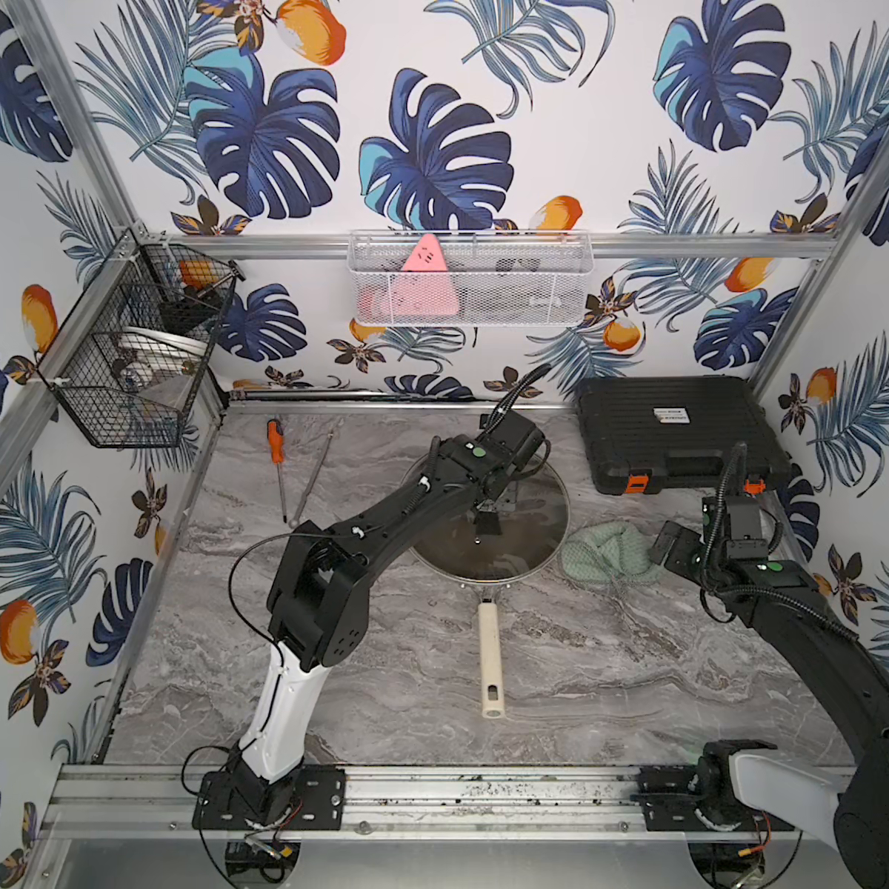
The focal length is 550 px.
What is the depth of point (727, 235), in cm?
95.5
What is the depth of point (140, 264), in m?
0.927
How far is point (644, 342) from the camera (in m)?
1.142
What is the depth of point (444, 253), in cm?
93.9
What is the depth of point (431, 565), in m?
0.895
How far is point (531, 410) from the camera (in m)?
1.299
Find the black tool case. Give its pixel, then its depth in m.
(727, 420), 1.126 m
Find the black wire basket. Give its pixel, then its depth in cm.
(144, 335), 79.5 cm
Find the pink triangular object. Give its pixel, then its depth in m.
(424, 277), 0.942 m
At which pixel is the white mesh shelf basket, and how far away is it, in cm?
(547, 276), 86.5 cm
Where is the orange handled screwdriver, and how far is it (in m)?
(275, 435), 1.168 m
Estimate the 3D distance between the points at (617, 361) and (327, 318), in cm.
60.7
